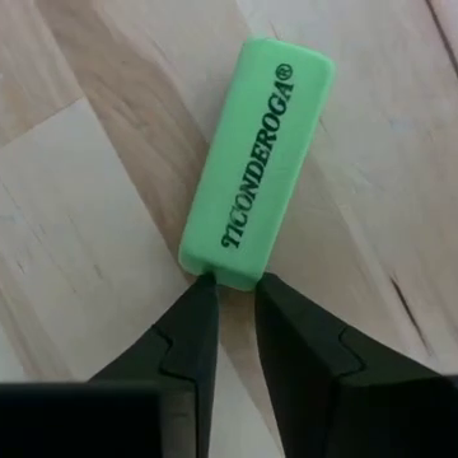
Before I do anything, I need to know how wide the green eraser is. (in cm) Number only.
2.0
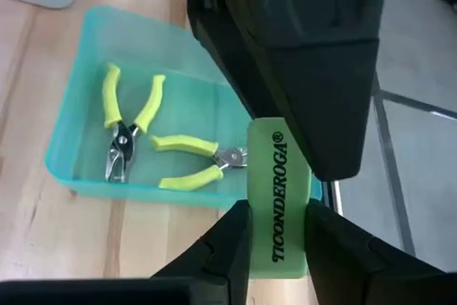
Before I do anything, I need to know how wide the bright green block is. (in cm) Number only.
2.0
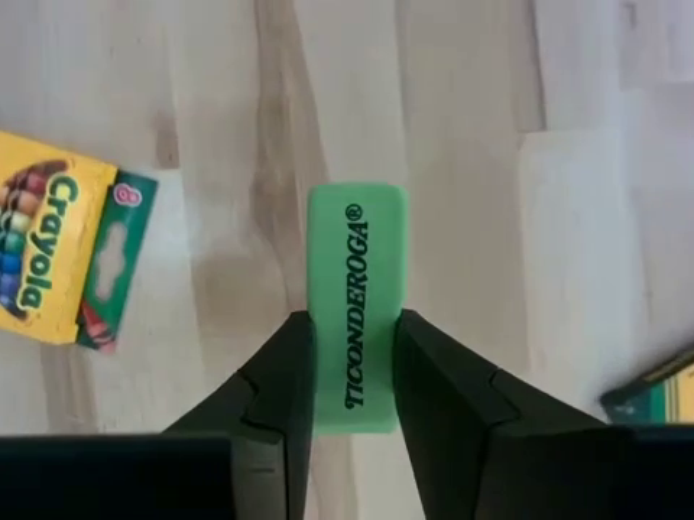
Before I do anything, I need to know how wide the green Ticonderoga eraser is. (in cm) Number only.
1.9
